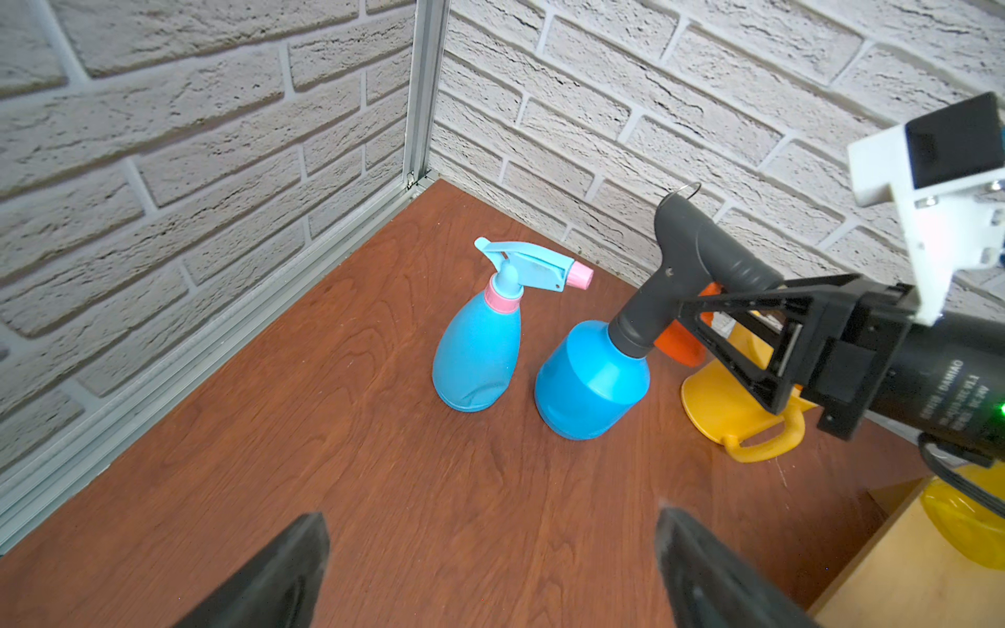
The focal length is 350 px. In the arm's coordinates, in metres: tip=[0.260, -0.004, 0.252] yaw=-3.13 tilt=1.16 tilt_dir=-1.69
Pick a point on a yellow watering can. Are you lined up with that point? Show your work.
Yellow watering can: at (727, 415)
Going straight down, the gripper lands at: (406, 588)
Offset right in the picture ≈ 0.349 m
Offset up in the picture ≈ 0.162 m
Picture right, in the arm's axes = (cos(yaw), sin(yaw)) = (cos(-3.13), sin(-3.13)) = (-1.000, -0.012)
Picture up, in the arm's axes = (-sin(yaw), cos(yaw)) = (0.012, -1.000)
Move = offset right · picture right + offset up · picture up = 0.349 · (-1.000, -0.012) + 0.162 · (0.012, -1.000) = (-0.347, -0.166) m
New position = tip + move = (0.260, -0.004) + (-0.347, -0.166) = (-0.087, -0.170) m
Distance to move = √((-0.347)² + (-0.166)²) = 0.385 m
Lined up (within 0.02 m)? 0.385 ≥ 0.02, so no
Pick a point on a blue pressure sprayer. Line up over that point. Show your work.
Blue pressure sprayer: at (479, 343)
Going straight down, the gripper lands at: (406, 588)
Offset right in the picture ≈ 0.029 m
Offset up in the picture ≈ 0.160 m
Picture right, in the arm's axes = (cos(yaw), sin(yaw)) = (cos(-3.13), sin(-3.13)) = (-1.000, -0.012)
Picture up, in the arm's axes = (-sin(yaw), cos(yaw)) = (0.012, -1.000)
Move = offset right · picture right + offset up · picture up = 0.029 · (-1.000, -0.012) + 0.160 · (0.012, -1.000) = (-0.027, -0.160) m
New position = tip + move = (0.260, -0.004) + (-0.027, -0.160) = (0.233, -0.164) m
Distance to move = √((-0.027)² + (-0.160)²) = 0.162 m
Lined up before the move (within 0.02 m)? 0.162 ≥ 0.02, so no
